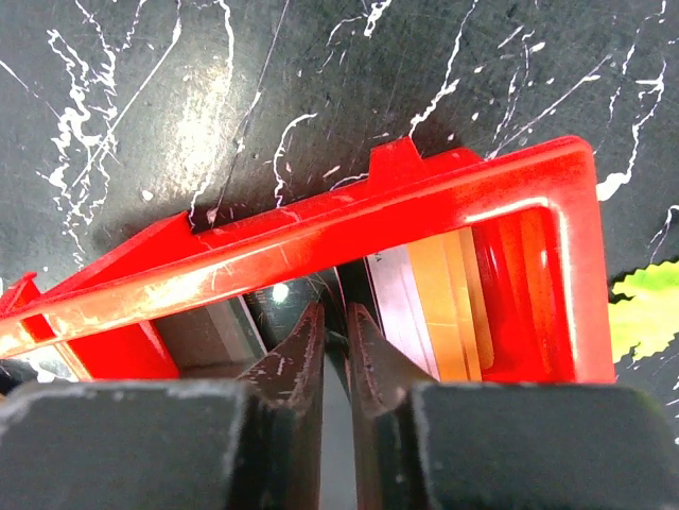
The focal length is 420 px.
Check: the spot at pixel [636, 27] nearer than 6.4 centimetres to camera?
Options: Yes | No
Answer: No
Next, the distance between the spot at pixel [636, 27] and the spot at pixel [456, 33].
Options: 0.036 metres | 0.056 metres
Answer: 0.056 metres
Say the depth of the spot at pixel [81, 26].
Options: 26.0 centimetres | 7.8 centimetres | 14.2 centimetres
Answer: 14.2 centimetres
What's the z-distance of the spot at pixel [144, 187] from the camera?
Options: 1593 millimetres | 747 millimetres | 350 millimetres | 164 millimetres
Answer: 164 millimetres
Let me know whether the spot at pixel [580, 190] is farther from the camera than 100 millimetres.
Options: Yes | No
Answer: No
